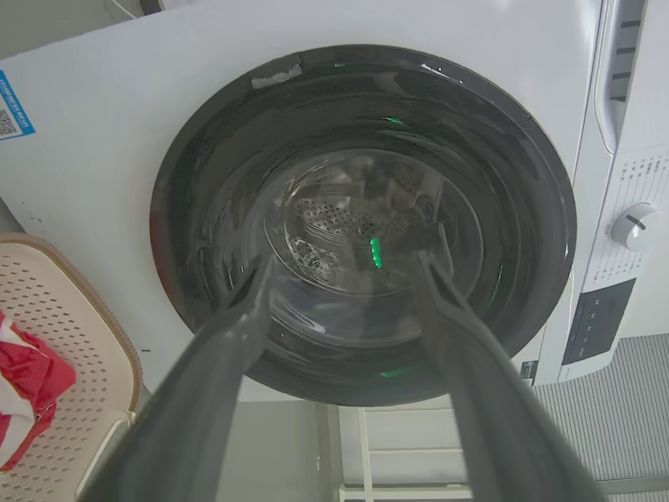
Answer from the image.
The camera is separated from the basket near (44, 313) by 45.7 centimeters.
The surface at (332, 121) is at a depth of 33.4 centimeters.
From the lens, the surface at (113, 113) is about 37.6 centimeters away.
